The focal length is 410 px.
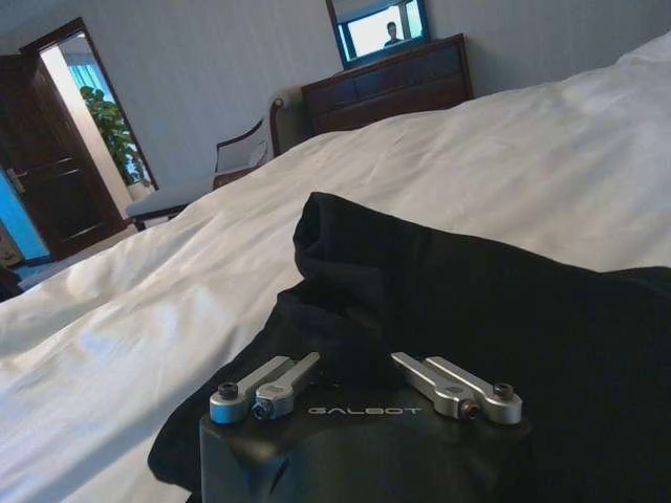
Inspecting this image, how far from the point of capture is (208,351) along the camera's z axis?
12.98 inches

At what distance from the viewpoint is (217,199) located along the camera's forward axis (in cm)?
92.0

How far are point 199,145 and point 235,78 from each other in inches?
30.09

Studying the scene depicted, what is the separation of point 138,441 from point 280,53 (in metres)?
3.637

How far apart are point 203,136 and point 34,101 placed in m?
1.823

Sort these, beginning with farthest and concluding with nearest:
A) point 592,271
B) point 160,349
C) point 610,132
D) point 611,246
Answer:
point 610,132 → point 160,349 → point 611,246 → point 592,271

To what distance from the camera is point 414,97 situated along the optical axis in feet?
9.142

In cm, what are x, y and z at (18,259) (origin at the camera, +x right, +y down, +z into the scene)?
(-315.4, 4.8, 410.9)

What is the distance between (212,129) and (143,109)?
2.537 feet

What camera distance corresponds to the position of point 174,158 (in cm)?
415.9

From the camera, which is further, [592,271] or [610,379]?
[592,271]

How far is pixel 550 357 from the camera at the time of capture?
0.225 m

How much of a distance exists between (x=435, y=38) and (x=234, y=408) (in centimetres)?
344.4

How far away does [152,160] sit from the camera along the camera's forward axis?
4.248 metres

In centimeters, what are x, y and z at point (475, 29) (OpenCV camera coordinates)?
(104.0, -162.2, 293.7)

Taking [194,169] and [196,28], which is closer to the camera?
[196,28]

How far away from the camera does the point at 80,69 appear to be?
4.449m

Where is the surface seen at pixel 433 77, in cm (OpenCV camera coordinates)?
(67.7, -117.4, 270.0)

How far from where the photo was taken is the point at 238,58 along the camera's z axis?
139.14 inches

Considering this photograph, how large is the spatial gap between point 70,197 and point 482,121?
182.65 inches

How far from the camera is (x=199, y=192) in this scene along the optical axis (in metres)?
3.313

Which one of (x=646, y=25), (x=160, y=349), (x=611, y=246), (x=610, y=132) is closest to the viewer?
(x=611, y=246)

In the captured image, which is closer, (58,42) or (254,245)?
(254,245)
